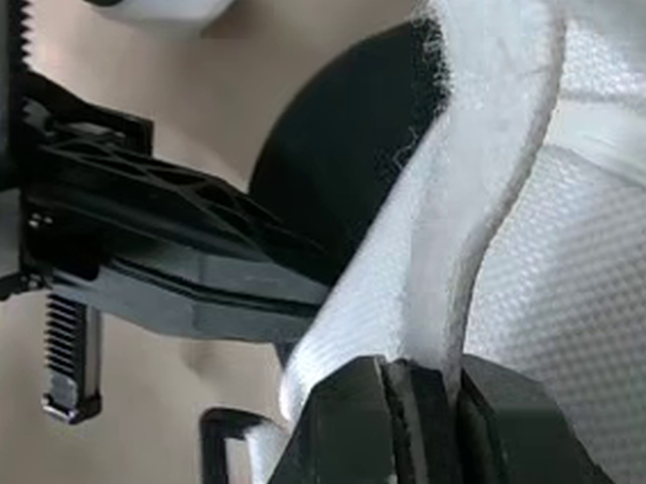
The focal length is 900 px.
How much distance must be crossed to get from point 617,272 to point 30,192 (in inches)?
4.94

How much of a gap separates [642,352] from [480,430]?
3.1cm

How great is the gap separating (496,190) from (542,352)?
3.1 cm

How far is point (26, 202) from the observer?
0.182 m

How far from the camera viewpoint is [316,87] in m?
0.202

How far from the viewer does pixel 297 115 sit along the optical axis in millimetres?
204

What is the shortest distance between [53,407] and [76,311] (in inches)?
1.05

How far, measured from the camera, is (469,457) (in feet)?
0.231

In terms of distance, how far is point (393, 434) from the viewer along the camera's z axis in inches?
2.83

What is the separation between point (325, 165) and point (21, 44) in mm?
67

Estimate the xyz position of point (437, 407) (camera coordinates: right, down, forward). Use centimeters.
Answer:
(1.0, 1.4, 7.5)

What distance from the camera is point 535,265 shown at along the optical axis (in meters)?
0.107

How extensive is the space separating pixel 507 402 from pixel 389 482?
14 millimetres

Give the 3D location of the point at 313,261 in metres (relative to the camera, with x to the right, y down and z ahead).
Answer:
(-0.002, 0.004, 0.175)

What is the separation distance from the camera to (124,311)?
18.6 centimetres

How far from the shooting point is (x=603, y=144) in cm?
10.5

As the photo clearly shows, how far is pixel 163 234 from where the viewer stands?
0.578ft

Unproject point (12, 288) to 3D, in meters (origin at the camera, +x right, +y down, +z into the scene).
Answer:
(-0.065, 0.010, 0.186)
